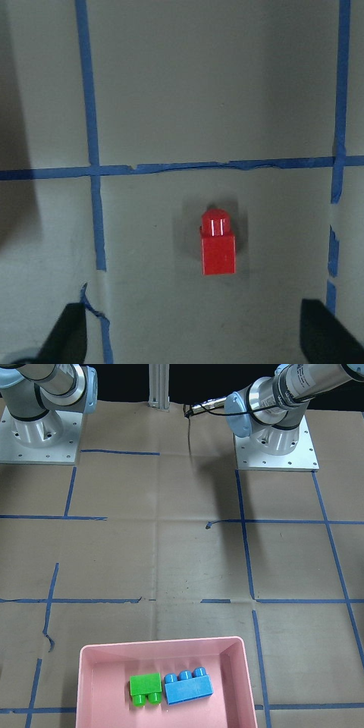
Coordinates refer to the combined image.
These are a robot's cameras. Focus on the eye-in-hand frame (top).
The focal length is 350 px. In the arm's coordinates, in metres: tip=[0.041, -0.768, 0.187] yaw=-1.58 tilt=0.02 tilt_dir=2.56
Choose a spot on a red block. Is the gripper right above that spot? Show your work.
Red block: at (217, 245)
Going straight down, the gripper lands at: (180, 215)
Error right in the picture ≈ 0.033 m
Error up in the picture ≈ -0.023 m
Picture right, in the arm's axes = (cos(yaw), sin(yaw)) = (cos(-1.58), sin(-1.58)) = (-0.009, -1.000)
Picture up, in the arm's axes = (-sin(yaw), cos(yaw)) = (1.000, -0.009)
Move = error right × picture right + error up × picture up = 0.033 × (-0.009, -1.000) + (-0.023) × (1.000, -0.009) = (-0.023, -0.033) m
Target = tip + move = (0.041, -0.768) + (-0.023, -0.033) = (0.018, -0.801) m
Length of the move = √((-0.023)² + (-0.033)²) = 0.040 m
Lined up (within 0.02 m)? 0.040 ≥ 0.02, so no
